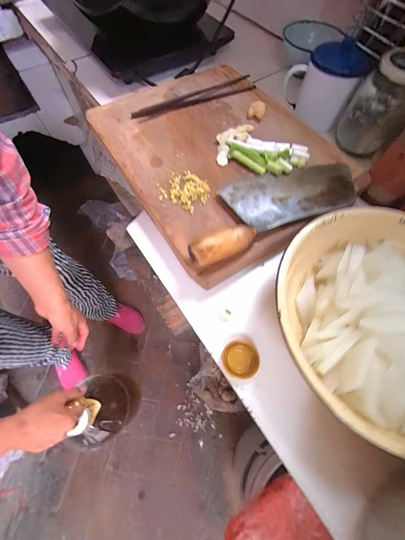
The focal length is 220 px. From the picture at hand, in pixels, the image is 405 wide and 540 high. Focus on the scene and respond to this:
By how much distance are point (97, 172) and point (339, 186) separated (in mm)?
1356

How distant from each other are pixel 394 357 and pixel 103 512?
1061 millimetres

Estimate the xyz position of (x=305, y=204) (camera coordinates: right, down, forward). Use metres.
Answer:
(0.136, -0.086, 0.286)

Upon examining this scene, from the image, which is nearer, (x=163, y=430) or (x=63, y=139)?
(x=163, y=430)

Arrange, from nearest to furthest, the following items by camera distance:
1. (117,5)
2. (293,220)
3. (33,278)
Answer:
(293,220) < (33,278) < (117,5)

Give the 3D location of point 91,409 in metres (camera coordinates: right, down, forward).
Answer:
(-0.231, 0.291, 0.455)

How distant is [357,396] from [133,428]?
2.915 feet

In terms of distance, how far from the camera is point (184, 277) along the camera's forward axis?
289 mm

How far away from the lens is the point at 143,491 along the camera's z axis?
0.77 metres

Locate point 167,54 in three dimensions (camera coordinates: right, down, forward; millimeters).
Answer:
(-68, -424, 430)

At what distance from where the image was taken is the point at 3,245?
0.32 m

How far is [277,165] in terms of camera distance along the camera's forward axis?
0.31 m

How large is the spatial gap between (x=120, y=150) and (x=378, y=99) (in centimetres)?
37.5

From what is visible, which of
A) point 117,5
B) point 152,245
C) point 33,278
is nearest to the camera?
point 152,245

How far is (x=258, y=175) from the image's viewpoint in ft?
1.03

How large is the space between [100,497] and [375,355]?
103.8 cm

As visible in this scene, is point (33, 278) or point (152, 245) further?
point (33, 278)

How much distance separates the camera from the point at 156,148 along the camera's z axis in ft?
1.12

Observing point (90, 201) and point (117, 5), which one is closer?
point (117, 5)

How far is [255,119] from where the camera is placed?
1.208ft

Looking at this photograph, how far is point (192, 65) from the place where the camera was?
44.1 cm

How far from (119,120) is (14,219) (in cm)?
22.6

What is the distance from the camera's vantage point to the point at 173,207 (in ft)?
0.96
